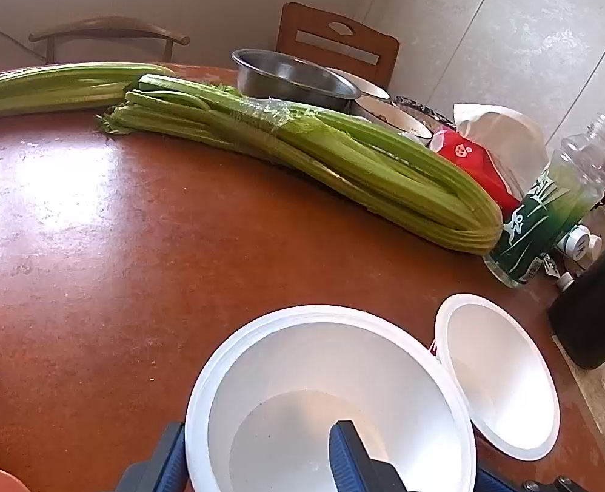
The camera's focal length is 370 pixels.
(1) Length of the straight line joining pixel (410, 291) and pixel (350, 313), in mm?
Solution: 148
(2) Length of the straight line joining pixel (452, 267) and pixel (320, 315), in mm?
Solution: 239
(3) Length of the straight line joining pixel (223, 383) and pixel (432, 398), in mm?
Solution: 85
